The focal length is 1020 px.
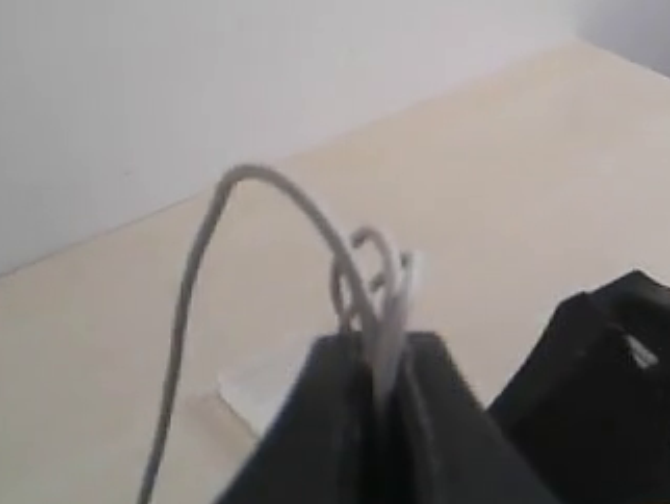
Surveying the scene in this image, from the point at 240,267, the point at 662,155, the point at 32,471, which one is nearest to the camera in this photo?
the point at 32,471

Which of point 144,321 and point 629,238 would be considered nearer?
point 144,321

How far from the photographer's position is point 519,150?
86.3 cm

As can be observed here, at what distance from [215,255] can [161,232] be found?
0.161 ft

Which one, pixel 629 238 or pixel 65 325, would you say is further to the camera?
pixel 629 238

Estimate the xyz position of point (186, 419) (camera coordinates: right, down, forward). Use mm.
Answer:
(-84, 94, 603)

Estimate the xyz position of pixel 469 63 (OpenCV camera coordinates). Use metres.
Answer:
(0.126, -0.175, 0.941)

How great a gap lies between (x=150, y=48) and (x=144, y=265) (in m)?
0.149

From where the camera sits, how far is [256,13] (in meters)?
0.727

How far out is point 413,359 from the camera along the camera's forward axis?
108 millimetres

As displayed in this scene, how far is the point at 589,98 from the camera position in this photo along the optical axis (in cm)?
94.8

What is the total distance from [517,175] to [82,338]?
0.372 metres

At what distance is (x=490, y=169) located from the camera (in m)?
0.836

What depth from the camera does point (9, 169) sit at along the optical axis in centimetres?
65.3

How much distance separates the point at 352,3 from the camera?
790mm

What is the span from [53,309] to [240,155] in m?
0.192

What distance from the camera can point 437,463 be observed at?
3.47 inches

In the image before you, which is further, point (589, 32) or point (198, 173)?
point (589, 32)

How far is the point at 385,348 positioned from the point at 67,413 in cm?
52.4

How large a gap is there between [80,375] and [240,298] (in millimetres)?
116

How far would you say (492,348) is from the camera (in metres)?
0.663

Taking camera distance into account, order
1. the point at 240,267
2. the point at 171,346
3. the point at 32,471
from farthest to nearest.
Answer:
the point at 240,267 > the point at 171,346 > the point at 32,471

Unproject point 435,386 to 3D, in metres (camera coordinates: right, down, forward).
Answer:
(0.010, 0.013, 0.102)
